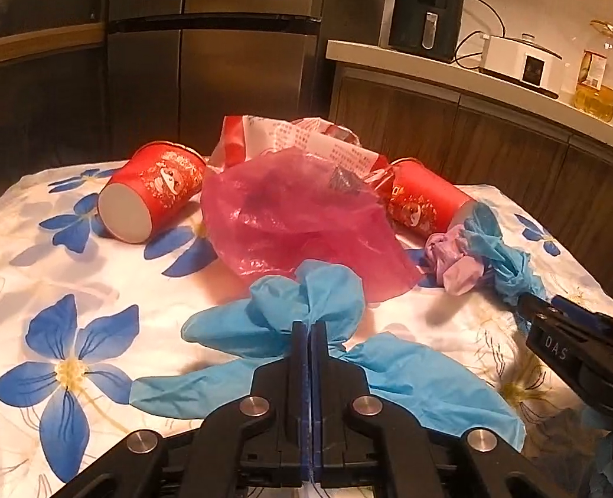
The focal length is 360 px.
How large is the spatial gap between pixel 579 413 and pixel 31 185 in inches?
24.47

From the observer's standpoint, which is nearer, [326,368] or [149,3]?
[326,368]

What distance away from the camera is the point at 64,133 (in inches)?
39.06

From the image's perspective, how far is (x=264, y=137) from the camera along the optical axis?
24.6cm

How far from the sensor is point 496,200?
0.506m

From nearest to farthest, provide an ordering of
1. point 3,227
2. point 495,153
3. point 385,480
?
point 385,480 → point 3,227 → point 495,153

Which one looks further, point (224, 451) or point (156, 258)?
point (156, 258)

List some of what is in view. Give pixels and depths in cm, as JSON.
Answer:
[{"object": "tall fridge", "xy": [217, 7], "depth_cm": 72.7}, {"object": "crumpled blue glove", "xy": [430, 386], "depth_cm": 12.2}, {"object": "pink plastic bag", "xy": [300, 220], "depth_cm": 19.6}]

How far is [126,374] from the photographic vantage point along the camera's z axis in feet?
0.538

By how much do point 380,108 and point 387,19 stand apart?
638mm

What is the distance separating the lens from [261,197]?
201 mm

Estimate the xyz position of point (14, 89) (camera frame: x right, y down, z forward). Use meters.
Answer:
(-0.859, -0.465, 0.738)

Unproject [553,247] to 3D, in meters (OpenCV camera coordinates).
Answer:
(0.325, -0.002, 0.402)

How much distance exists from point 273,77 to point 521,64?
2.321ft

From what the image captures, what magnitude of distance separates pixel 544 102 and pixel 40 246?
934mm

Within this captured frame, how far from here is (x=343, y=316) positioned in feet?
0.454

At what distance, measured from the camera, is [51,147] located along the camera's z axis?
97.1 centimetres

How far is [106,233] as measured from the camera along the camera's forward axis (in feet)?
0.883
